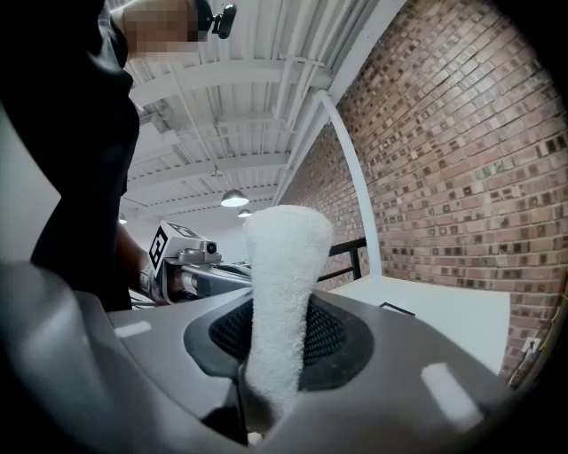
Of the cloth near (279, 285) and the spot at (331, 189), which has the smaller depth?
the cloth near (279, 285)
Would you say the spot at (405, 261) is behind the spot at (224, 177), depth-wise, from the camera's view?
nope
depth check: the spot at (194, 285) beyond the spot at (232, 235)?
nope
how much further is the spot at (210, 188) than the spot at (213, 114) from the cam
2.27 m
